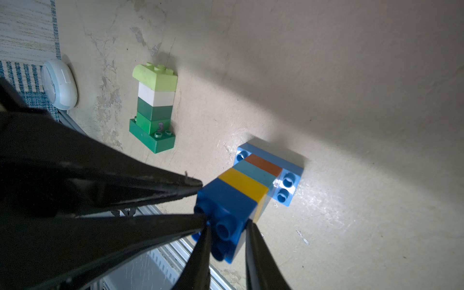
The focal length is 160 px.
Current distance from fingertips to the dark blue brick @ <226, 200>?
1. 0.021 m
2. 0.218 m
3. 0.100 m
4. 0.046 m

1

